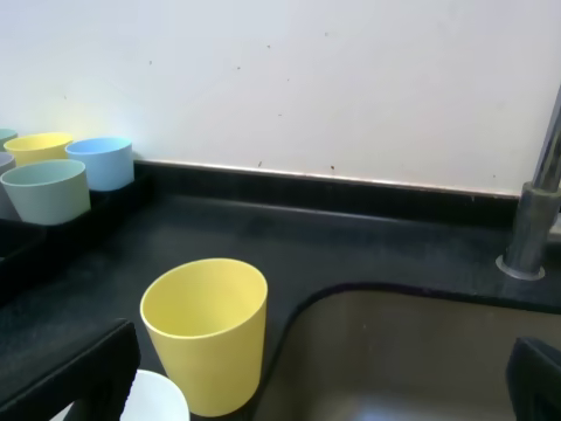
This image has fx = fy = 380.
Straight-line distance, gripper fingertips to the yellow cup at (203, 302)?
It's 0.199 meters.
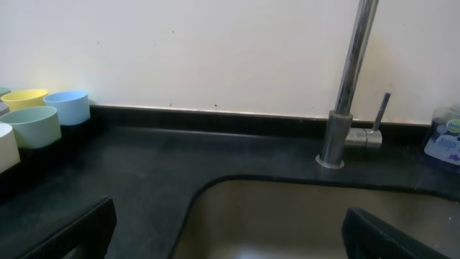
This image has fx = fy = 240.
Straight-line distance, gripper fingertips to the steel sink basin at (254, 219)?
It's 0.317 meters.
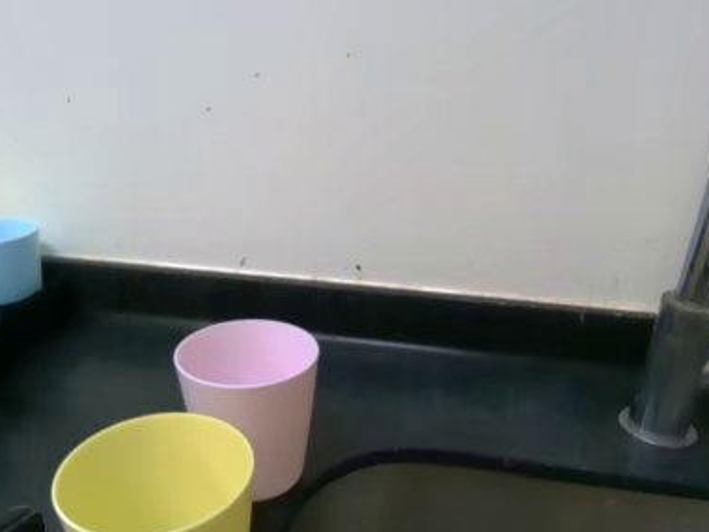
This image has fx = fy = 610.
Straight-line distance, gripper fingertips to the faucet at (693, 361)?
It's 0.352 meters.
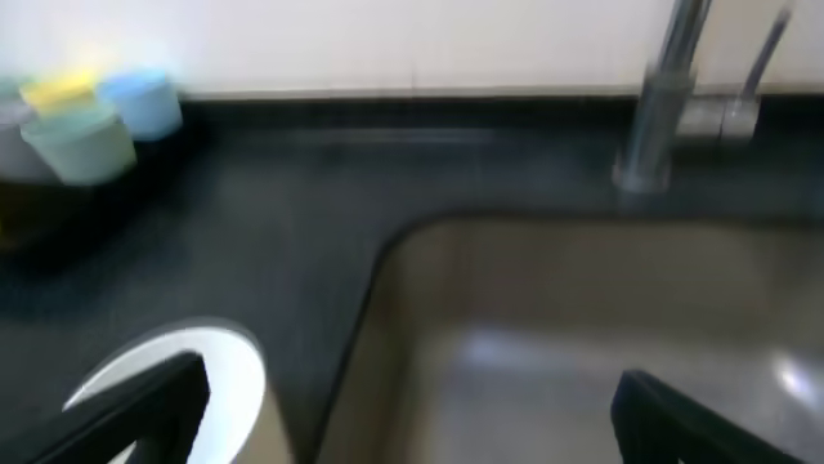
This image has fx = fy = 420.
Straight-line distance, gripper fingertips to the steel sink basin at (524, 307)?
It's 0.315 meters.
